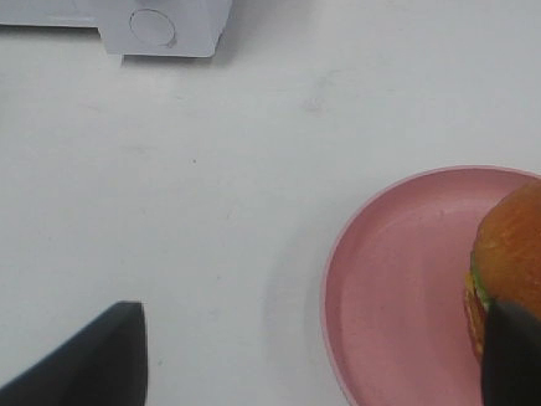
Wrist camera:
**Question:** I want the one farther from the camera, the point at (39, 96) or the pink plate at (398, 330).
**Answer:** the point at (39, 96)

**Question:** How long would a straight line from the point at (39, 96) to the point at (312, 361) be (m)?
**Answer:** approx. 0.326 m

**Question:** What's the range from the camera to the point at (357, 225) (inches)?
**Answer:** approx. 15.4 in

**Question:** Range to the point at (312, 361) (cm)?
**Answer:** approx. 36.4 cm

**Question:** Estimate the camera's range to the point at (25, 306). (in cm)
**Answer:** approx. 40.6 cm

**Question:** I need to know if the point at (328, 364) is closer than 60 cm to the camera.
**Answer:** yes

